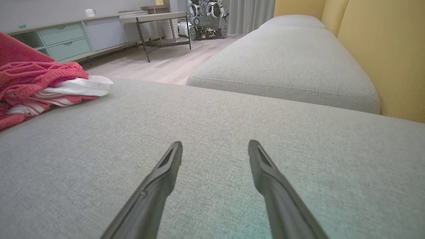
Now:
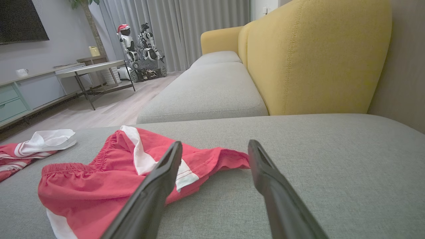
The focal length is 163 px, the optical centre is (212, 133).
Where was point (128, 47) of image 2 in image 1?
[192, 0]
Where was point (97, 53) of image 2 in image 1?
[161, 2]
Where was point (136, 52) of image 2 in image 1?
[200, 6]
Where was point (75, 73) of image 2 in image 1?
[136, 19]
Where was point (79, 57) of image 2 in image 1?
[143, 5]
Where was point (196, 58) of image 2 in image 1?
[264, 20]
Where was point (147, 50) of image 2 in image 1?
[212, 5]
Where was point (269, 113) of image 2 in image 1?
[381, 112]
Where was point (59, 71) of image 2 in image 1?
[123, 16]
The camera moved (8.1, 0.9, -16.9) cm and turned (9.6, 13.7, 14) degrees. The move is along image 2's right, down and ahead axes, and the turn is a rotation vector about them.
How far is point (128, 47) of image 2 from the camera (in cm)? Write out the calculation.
Same point in image 1: (192, 0)
Lens distortion: small
Without the rotation = (192, 0) rotated by (-9.6, -13.7, -14) degrees = (127, 45)
Parallax in y = 45 - 47 = -2 px, too small to triangulate
Depth by eye ≈ 325.0 cm
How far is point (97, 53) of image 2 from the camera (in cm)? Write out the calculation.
Same point in image 1: (161, 2)
Lens distortion: small
Without the rotation = (161, 2) rotated by (-9.6, -13.7, -14) degrees = (94, 49)
Parallax in y = 49 - 53 = -4 px, too small to triangulate
Depth by eye ≈ 271.8 cm
